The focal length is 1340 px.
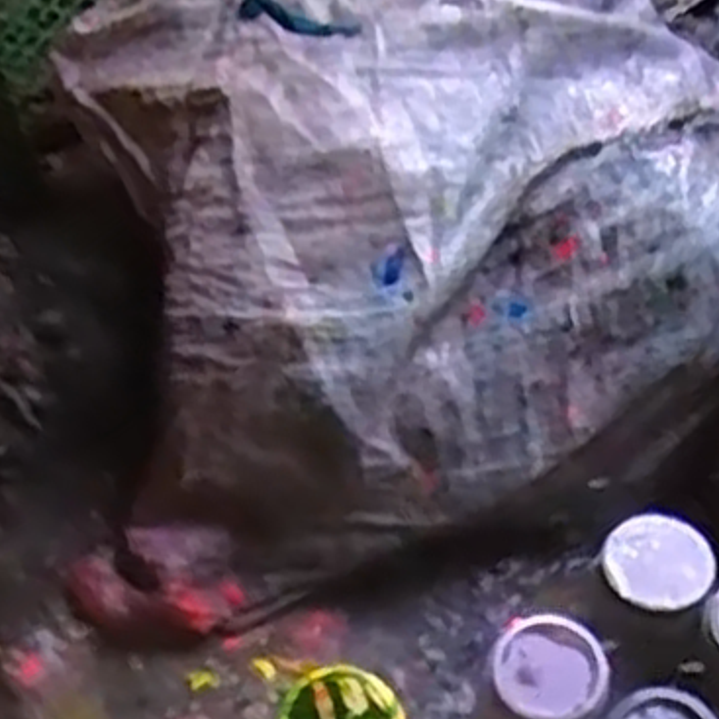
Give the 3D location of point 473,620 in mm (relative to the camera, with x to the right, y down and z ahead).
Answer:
(105, 240, 1224)

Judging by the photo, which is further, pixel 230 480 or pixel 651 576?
pixel 230 480

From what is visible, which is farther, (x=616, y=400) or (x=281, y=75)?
(x=281, y=75)

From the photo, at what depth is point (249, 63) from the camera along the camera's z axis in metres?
1.313

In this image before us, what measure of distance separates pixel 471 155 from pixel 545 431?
26.9cm

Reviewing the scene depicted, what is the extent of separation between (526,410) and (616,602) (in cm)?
19.2

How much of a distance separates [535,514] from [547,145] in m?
0.341

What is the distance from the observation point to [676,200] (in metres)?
1.167

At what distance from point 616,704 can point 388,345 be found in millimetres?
354

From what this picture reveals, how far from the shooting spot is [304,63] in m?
1.281

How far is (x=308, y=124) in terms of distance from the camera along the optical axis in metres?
1.209

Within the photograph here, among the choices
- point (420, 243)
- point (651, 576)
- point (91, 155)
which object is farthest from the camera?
point (91, 155)

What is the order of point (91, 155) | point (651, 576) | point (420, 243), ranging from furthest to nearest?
point (91, 155) > point (420, 243) > point (651, 576)

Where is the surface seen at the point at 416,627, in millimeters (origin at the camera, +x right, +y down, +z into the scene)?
(52, 246, 1220)

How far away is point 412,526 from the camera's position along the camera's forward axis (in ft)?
3.877

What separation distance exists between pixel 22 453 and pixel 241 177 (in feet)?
1.269

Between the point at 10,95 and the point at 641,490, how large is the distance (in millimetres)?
748

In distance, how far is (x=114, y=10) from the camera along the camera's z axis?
135.4 cm

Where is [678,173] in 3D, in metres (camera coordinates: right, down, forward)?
(0.284, -0.165, 1.191)

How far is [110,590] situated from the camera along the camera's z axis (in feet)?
4.005

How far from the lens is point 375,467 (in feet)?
3.862

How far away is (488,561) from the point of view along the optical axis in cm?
124.5
